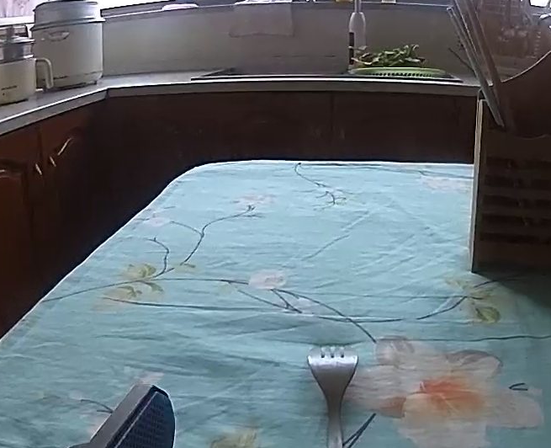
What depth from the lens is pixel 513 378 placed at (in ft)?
0.874

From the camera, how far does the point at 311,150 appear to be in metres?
1.592

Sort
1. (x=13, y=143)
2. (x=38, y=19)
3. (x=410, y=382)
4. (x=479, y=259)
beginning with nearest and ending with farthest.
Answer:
(x=410, y=382) → (x=479, y=259) → (x=13, y=143) → (x=38, y=19)

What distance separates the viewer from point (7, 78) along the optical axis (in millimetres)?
1426

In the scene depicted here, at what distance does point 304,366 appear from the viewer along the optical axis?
0.306m

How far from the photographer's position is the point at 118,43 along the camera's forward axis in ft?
7.263

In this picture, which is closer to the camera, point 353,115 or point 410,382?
point 410,382

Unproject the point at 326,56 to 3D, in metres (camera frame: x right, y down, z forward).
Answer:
(0.188, -0.672, 2.026)

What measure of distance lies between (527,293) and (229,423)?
0.805ft

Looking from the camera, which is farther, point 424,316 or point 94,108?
point 94,108

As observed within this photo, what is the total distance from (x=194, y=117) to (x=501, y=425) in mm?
1511

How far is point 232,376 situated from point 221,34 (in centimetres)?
203.6

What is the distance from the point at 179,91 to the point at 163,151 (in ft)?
0.680

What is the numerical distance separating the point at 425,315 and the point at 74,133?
135.7cm

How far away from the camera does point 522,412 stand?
235mm

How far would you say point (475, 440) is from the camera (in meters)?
0.223

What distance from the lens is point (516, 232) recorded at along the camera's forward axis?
1.324ft

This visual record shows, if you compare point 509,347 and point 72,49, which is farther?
point 72,49

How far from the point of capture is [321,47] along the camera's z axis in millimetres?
2025

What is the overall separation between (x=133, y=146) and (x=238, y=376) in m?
1.499

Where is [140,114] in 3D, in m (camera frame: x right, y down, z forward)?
(-0.450, -0.350, 1.652)

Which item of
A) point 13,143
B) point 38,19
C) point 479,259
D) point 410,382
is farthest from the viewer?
point 38,19

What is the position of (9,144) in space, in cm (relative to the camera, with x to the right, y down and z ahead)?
(-66.1, -19.3, 116.1)
